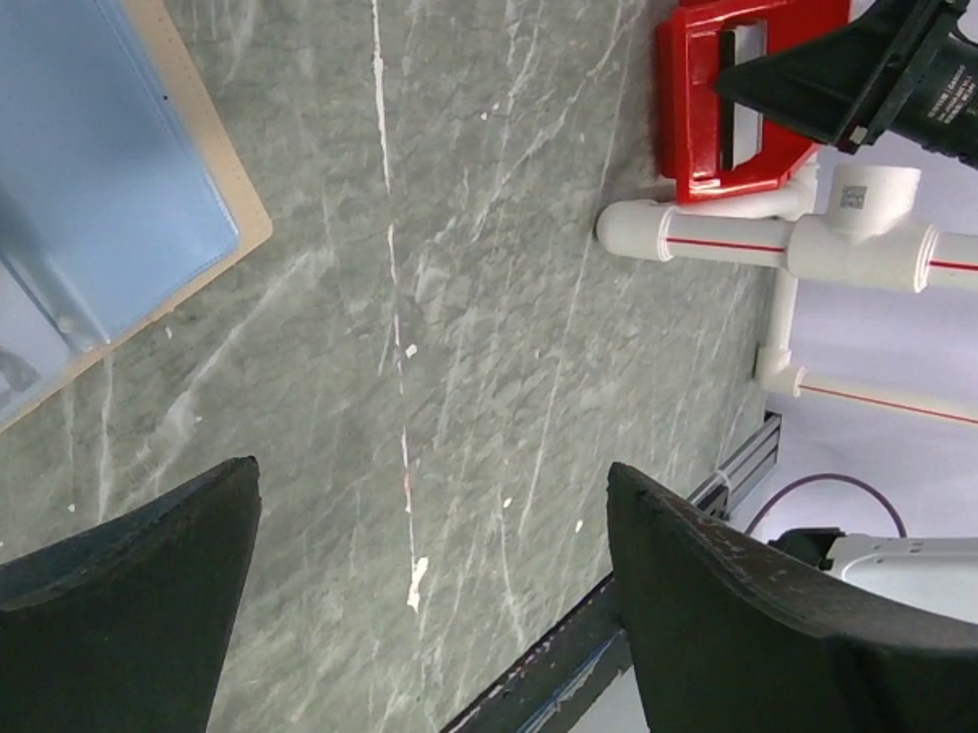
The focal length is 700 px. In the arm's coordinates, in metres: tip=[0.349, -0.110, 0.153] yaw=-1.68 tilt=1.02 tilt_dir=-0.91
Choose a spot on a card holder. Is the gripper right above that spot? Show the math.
Card holder: pixel (13, 195)
Where the gripper would land: (126, 374)
Error right in the image ≈ -0.031 m
Error up in the image ≈ 0.058 m
Image right, in the arm's axes = (cos(yaw), sin(yaw)) = (cos(-1.68), sin(-1.68)) = (-0.109, -0.994)
Image up, in the arm's axes = (-sin(yaw), cos(yaw)) = (0.994, -0.109)
Move = error right × image right + error up × image up = -0.031 × (-0.109, -0.994) + 0.058 × (0.994, -0.109) = (0.061, 0.024) m
Target = tip + move = (0.349, -0.110) + (0.061, 0.024) = (0.410, -0.086) m
Distance to move = √(0.061² + 0.024²) = 0.066 m
Lined up (within 0.02 m)? 0.066 ≥ 0.02, so no
